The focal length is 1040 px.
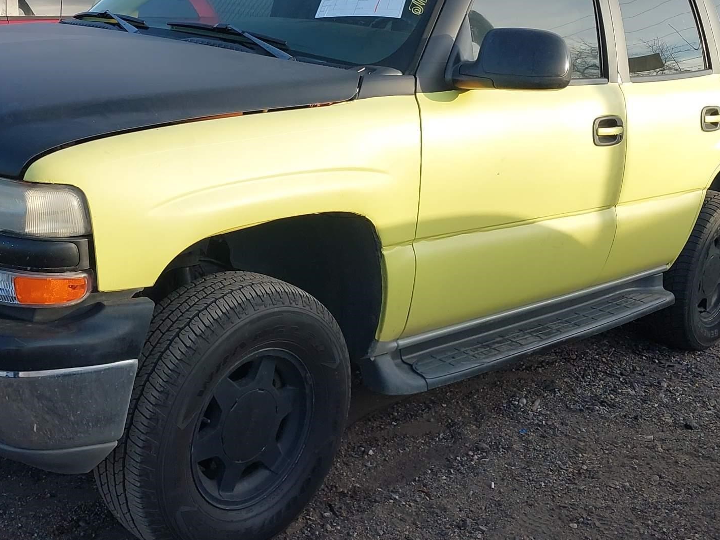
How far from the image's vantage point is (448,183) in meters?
3.30

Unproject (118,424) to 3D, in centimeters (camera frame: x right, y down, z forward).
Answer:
(-59, 38, 253)

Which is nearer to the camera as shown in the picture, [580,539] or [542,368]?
[580,539]

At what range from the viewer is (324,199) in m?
2.90

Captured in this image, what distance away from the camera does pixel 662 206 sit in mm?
4424

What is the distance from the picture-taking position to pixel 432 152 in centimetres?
322

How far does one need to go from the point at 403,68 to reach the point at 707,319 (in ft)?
8.76

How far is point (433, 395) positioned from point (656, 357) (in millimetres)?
1361

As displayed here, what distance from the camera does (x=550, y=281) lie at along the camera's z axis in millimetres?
3937

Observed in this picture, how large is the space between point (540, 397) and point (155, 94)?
2.44 meters

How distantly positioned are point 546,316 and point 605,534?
91 centimetres

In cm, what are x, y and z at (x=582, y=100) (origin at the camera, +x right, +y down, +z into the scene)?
(81, -62, 382)

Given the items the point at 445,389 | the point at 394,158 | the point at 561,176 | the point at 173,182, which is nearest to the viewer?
the point at 173,182

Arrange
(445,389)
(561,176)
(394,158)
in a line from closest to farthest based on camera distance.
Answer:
1. (394,158)
2. (561,176)
3. (445,389)

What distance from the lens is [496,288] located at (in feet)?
12.0

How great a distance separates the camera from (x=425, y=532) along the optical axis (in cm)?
331

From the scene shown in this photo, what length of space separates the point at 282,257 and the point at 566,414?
1.57m

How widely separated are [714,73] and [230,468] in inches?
116

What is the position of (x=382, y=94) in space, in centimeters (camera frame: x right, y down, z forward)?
(7, -53, 311)

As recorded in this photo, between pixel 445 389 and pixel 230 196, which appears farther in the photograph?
pixel 445 389

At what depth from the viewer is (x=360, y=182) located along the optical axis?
9.82ft

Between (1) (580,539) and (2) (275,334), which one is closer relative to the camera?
(2) (275,334)

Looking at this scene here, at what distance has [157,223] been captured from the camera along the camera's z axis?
2517mm
